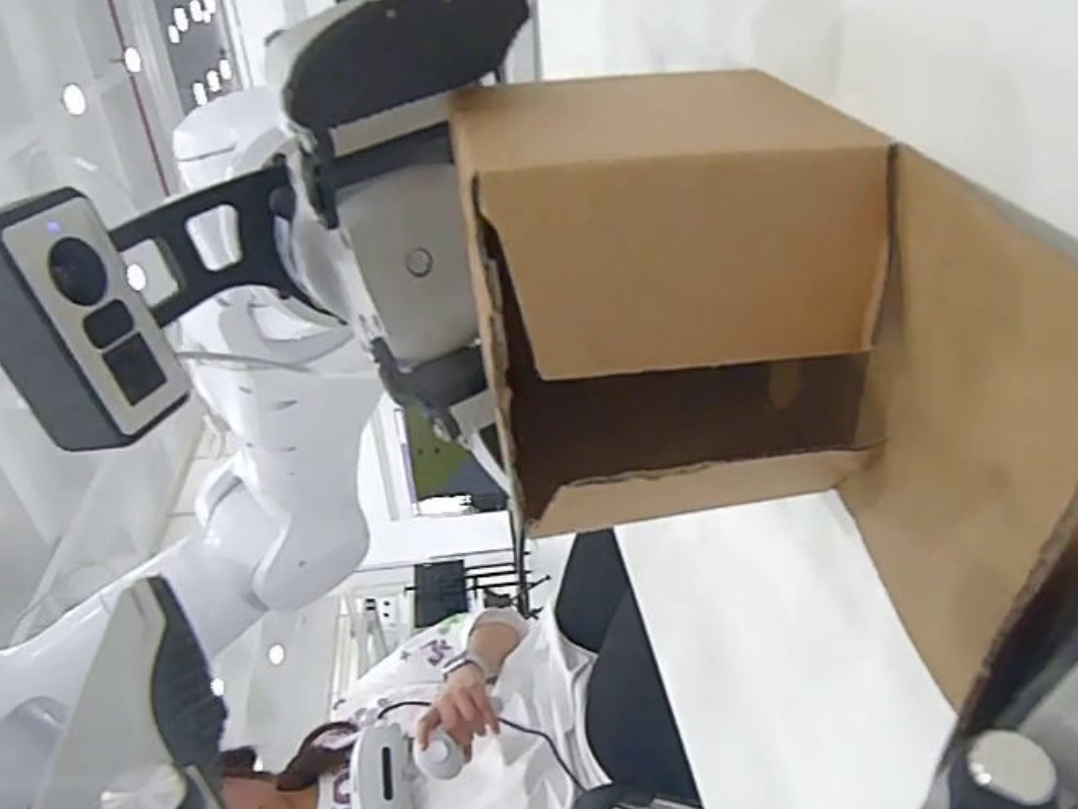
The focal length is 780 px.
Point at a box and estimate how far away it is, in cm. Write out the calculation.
Pixel: (733, 297)
Edges: (694, 509), (868, 130)
Size in the image = √((868 - 694)² + (509 - 130)²) = 417 px
Actual size ≈ 7.8 cm
Distance = focal length × actual size / size in the image = 780 × 7.8 / 417 = 14.6 cm
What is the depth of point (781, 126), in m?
0.14
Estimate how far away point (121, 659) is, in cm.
9.4
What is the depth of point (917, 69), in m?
0.13
